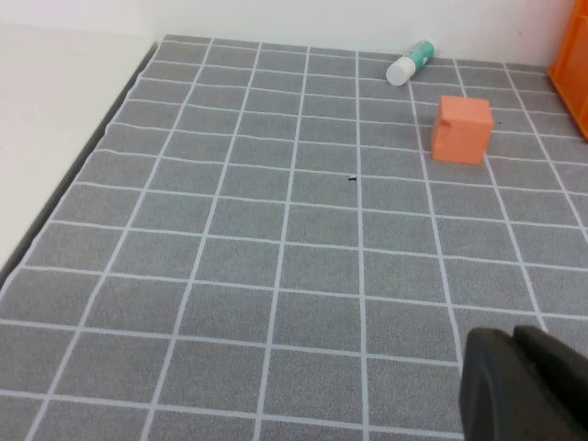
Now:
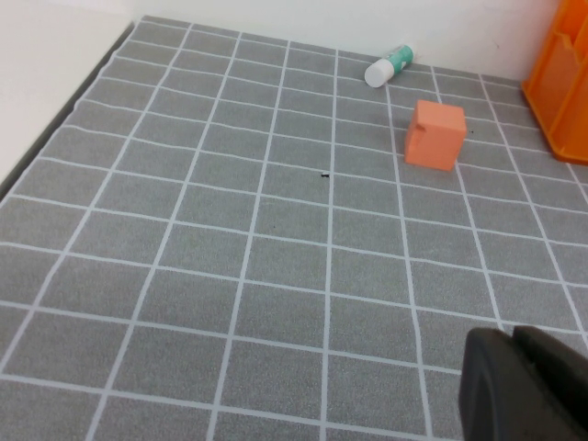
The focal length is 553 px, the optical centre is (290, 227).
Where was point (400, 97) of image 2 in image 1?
[423, 94]
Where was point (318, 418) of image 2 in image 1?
[360, 422]
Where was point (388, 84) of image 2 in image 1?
[410, 81]
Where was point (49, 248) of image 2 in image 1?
[90, 270]
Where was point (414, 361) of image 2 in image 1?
[454, 360]
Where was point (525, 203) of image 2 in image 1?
[559, 191]
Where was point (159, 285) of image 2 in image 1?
[197, 299]
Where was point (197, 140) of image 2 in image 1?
[224, 153]
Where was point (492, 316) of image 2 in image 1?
[532, 309]
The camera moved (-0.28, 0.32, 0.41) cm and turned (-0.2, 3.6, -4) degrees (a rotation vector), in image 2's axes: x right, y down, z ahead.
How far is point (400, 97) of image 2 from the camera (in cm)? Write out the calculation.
Same point in image 1: (423, 94)
Lens distortion: small
Without the rotation = (423, 94) rotated by (0.2, -3.6, 4) degrees = (396, 102)
Disparity in y = 102 − 97 = 5 px, too small to triangulate
Estimated depth ≈ 49.1 cm
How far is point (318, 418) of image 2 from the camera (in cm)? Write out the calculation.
Same point in image 1: (360, 422)
Lens distortion: small
Without the rotation = (360, 422) rotated by (0.2, -3.6, 4) degrees = (311, 422)
Disparity in x = 311 − 318 = -7 px, too small to triangulate
Estimated depth ≈ 25.3 cm
